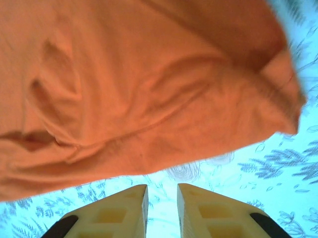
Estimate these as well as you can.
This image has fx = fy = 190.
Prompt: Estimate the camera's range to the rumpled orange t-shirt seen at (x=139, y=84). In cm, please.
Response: approximately 17.2cm

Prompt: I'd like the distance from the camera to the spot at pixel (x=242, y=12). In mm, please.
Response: approximately 130mm

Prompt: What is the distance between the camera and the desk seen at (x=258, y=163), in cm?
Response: approximately 16.4cm

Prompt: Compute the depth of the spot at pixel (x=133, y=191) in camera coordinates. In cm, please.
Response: approximately 8.2cm

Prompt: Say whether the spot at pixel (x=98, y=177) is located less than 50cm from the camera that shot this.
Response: yes

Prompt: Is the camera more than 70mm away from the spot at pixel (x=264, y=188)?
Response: yes

